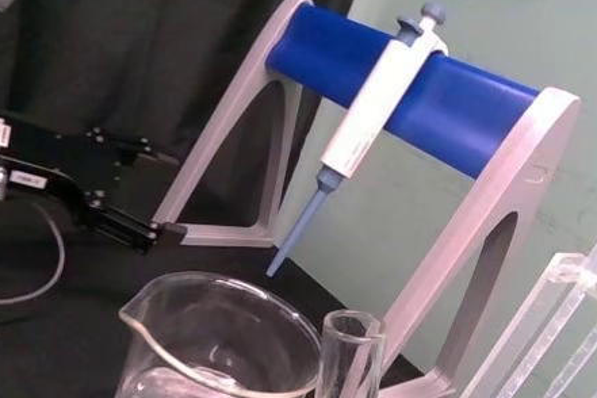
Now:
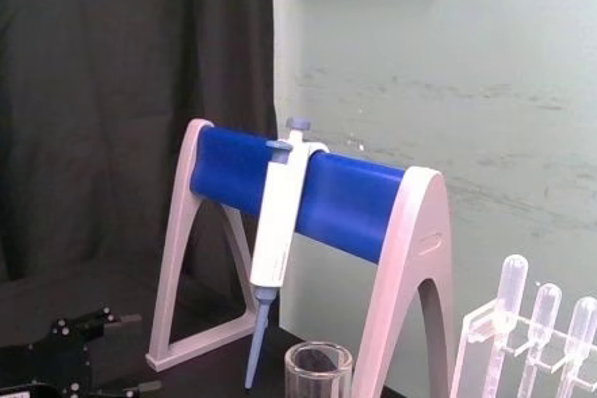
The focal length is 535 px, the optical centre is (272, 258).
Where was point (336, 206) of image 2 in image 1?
[443, 111]
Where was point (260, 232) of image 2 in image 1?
[354, 110]
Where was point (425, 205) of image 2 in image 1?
[555, 127]
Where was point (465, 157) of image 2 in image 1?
hidden
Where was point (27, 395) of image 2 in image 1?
[43, 184]
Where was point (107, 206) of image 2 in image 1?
[135, 77]
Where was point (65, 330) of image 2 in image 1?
[100, 138]
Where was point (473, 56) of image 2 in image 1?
[560, 60]
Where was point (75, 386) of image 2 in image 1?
[99, 193]
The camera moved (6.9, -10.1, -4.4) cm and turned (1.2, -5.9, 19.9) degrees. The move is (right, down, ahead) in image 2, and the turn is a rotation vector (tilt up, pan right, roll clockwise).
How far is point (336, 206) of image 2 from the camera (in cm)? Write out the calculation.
Same point in image 1: (443, 111)
Lens distortion: small
Corrected for the turn = (443, 111) rotated by (-1.2, 5.9, -19.9) degrees = (442, 58)
Disparity in y = 58 - 206 = -148 px
Pixels from centre = 58 - 258 = -200 px
Depth = (focal length * move down - pixels from centre * move ahead) / disparity = (535 * (-10.1) - (-200) * (-4.4)) / (-148) = (-5403.5 - 880) / (-148) = -6283.5 / (-148) = 42.5 cm
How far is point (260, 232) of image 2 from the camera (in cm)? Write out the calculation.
Same point in image 1: (354, 110)
Lens distortion: small
Corrected for the turn = (354, 110) rotated by (-1.2, 5.9, -19.9) degrees = (355, 91)
Disparity in y = 91 - 232 = -141 px
Pixels from centre = 91 - 258 = -167 px
Depth = (focal length * move down - pixels from centre * move ahead) / disparity = (535 * (-10.1) - (-167) * (-4.4)) / (-141) = (-5403.5 - 734.8) / (-141) = -6138.3 / (-141) = 43.5 cm
